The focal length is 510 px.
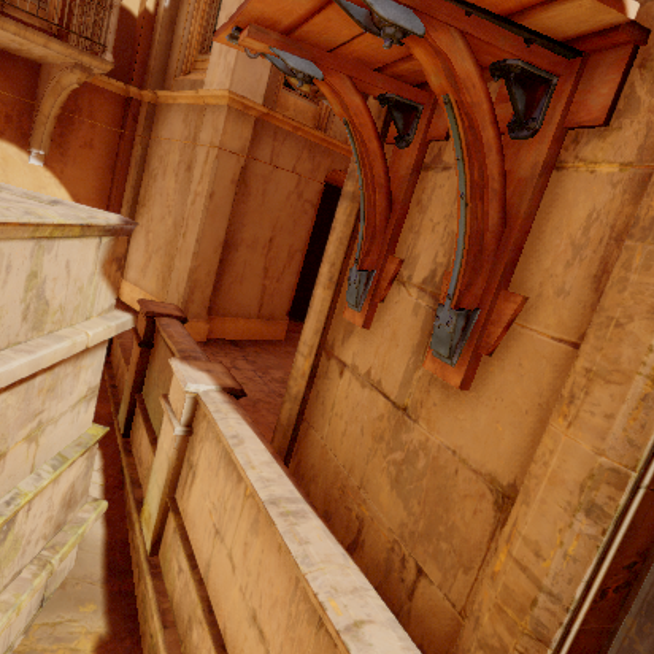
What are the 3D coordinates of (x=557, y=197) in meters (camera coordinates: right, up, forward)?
(0.96, 0.55, 2.32)

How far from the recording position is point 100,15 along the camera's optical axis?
8610mm

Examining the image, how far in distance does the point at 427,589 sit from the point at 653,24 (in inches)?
101

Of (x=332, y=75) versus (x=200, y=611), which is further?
(x=200, y=611)

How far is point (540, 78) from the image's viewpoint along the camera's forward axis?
2.35 metres

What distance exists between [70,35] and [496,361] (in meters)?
10.8

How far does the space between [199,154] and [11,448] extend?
7.13m

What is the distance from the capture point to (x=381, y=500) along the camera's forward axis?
3021 mm

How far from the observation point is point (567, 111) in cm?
231

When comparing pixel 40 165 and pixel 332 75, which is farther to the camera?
pixel 40 165

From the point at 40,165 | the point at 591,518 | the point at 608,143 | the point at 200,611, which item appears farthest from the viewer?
the point at 40,165

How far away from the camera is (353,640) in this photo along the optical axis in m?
2.20

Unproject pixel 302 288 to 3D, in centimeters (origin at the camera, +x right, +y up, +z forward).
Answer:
(-78, 109, 1438)

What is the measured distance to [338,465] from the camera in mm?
3517

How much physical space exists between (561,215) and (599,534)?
1259 mm

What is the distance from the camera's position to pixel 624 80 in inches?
84.3

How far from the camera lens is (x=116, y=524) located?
6.03m

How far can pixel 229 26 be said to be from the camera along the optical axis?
2.89 metres

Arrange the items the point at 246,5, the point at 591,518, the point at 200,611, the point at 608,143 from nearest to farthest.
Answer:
the point at 591,518 < the point at 608,143 < the point at 246,5 < the point at 200,611

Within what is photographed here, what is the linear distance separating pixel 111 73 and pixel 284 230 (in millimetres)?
4925

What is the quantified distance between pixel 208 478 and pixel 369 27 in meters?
3.25

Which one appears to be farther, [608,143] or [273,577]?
[273,577]

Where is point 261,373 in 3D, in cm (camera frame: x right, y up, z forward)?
(-124, -86, 914)
